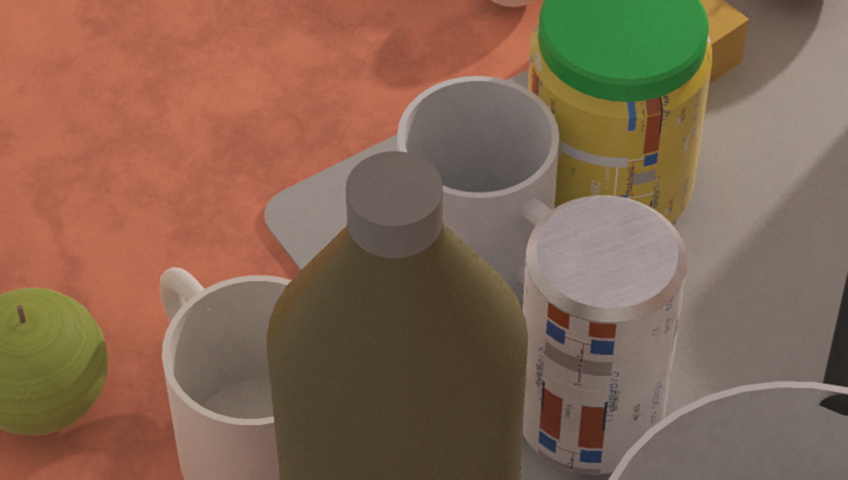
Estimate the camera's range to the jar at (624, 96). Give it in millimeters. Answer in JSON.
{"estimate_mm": 968}

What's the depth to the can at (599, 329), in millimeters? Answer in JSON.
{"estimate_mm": 880}

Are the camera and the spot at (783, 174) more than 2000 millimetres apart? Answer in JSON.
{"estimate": false}

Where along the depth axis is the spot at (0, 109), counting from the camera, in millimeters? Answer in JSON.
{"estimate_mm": 1110}

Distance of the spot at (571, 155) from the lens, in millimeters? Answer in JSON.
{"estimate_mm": 1004}

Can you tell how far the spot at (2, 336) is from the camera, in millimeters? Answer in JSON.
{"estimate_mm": 948}

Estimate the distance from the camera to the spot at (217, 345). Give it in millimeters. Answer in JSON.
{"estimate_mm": 971}

